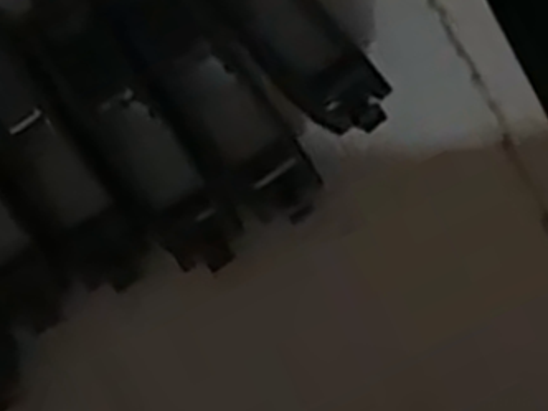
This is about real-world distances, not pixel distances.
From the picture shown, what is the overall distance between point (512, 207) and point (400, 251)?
2.6 centimetres

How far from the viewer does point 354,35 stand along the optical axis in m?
0.292

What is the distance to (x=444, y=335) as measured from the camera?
0.938ft

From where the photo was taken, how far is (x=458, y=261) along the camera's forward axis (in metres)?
0.288

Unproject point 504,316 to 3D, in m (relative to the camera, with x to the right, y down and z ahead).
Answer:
(0.050, 0.024, 0.284)

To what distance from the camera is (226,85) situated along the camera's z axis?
0.948 ft

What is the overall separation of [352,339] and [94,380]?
2.22 inches

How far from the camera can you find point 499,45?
290 millimetres

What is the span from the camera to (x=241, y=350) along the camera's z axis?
29.1cm

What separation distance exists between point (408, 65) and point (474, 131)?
21 mm

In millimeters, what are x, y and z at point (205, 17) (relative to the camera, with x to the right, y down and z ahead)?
(-15, -41, 292)

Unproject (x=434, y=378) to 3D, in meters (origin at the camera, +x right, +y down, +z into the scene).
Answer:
(0.035, 0.038, 0.284)

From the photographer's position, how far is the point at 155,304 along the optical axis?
0.952 ft

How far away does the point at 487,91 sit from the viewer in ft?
0.947

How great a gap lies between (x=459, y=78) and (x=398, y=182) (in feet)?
0.087

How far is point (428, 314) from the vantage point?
28.7 centimetres

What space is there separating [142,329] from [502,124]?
9.1 cm
